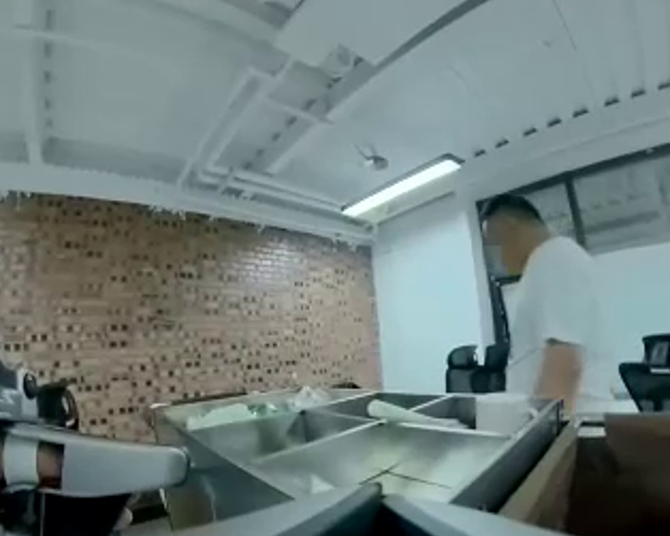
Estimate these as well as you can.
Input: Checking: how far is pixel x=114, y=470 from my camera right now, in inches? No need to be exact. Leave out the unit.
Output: 5
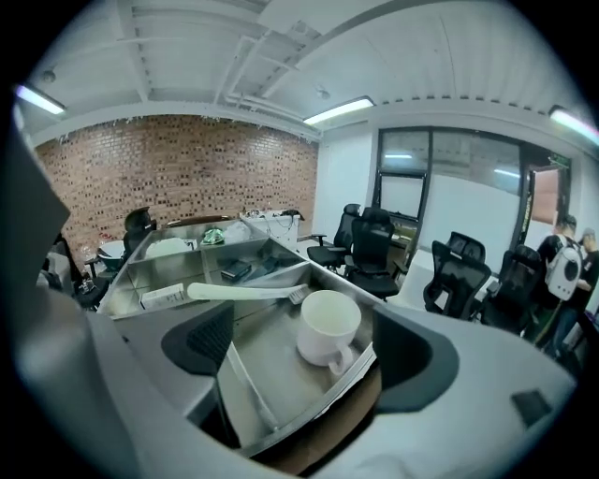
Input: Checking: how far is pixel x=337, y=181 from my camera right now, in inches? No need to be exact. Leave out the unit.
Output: 111
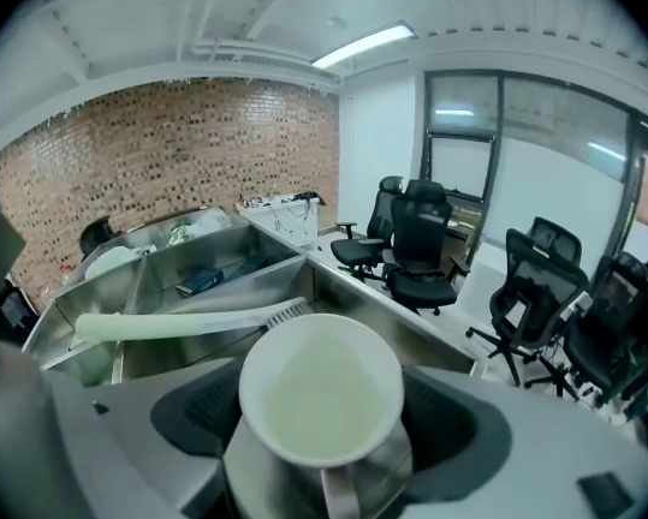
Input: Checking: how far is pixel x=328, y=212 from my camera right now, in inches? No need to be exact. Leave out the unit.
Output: 129
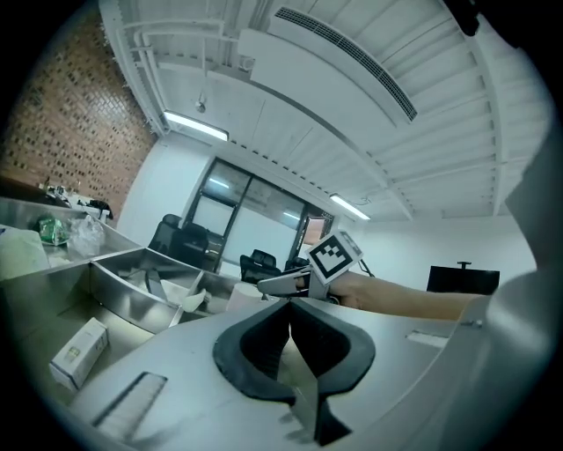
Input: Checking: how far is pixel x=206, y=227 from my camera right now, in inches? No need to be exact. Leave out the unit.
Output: 103
